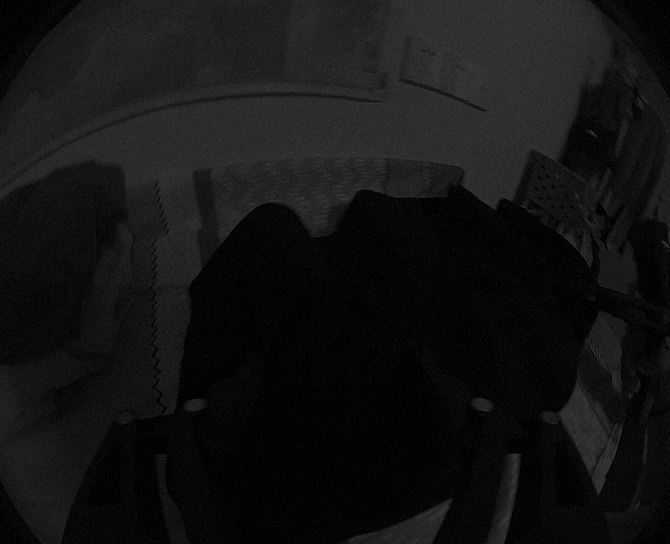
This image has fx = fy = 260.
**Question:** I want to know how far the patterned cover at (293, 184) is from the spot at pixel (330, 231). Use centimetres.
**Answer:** 12.2 cm

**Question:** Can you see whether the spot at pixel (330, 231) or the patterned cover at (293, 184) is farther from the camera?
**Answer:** The patterned cover at (293, 184)

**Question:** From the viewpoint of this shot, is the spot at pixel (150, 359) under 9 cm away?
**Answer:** No

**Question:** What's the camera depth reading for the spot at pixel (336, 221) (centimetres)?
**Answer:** 29.1 cm

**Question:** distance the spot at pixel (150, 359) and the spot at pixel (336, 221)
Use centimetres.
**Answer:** 23.5 cm

